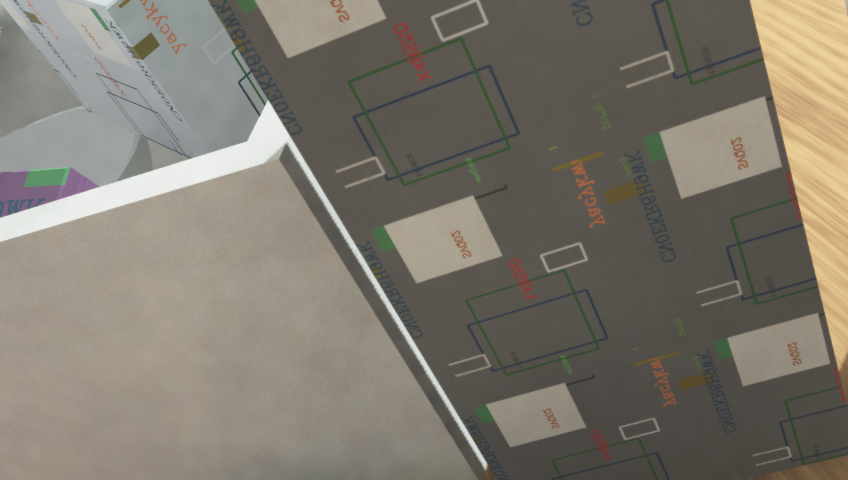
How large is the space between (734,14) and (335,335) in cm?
12.3

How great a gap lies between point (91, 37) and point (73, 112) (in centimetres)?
14.0

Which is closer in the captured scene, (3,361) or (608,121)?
(608,121)

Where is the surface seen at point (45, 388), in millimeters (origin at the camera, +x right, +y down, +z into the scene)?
(-107, 42, 267)

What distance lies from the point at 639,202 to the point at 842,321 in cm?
10.9

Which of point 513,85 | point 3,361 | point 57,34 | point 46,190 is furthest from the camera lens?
point 57,34

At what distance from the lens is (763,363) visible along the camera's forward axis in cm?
21.0

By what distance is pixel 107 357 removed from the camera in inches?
9.98

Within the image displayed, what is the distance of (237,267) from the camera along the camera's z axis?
0.224m

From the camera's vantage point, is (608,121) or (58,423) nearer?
(608,121)

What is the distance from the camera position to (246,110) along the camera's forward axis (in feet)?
1.177

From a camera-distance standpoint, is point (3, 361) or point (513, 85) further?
point (3, 361)

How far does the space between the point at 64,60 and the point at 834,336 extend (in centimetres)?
31.8

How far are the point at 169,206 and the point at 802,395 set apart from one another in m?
0.151

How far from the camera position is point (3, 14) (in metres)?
0.530

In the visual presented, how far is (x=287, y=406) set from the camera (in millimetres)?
256

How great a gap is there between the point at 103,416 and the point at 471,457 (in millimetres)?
107

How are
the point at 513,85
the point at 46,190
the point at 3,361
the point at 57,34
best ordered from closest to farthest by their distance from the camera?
the point at 513,85 < the point at 3,361 < the point at 46,190 < the point at 57,34

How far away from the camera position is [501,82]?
169mm

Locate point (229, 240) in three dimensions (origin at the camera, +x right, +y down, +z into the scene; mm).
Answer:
(-45, 0, 219)

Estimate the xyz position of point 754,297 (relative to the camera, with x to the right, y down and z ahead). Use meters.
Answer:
(0.070, 0.012, 0.198)

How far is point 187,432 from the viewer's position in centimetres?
27.0

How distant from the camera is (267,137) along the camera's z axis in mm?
212
